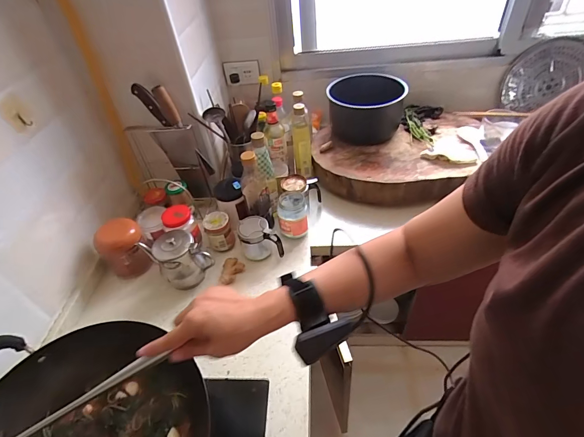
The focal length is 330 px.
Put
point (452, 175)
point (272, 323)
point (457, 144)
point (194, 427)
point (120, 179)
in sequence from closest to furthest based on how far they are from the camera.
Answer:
point (272, 323) → point (194, 427) → point (452, 175) → point (457, 144) → point (120, 179)

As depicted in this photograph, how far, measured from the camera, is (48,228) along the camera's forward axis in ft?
2.667

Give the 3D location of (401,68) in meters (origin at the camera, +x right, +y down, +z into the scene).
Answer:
(0.357, -0.492, 1.093)

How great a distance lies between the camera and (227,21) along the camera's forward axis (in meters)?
1.000

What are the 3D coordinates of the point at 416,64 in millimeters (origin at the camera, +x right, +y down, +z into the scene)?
(404, -500, 1086)

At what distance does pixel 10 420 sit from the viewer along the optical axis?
1.690 ft

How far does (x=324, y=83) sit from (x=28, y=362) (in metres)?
1.076

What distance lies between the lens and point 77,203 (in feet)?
2.795

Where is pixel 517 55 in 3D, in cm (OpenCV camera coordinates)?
(70.2, -50.8, 104.1)

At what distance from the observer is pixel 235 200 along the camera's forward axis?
2.897 ft

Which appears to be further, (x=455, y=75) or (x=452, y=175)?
(x=455, y=75)

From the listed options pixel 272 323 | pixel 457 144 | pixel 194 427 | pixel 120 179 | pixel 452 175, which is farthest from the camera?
pixel 120 179

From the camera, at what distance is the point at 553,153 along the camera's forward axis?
23.7 cm

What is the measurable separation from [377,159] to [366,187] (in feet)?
0.360

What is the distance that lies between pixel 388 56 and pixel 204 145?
66.1 centimetres

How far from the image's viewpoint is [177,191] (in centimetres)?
91.4

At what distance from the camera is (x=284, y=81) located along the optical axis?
44.97 inches

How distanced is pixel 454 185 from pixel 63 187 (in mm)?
988

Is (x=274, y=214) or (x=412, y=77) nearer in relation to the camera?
(x=274, y=214)

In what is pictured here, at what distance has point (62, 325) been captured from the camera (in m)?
0.731

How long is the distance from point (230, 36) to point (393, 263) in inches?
38.18

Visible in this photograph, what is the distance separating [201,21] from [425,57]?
69.5 cm
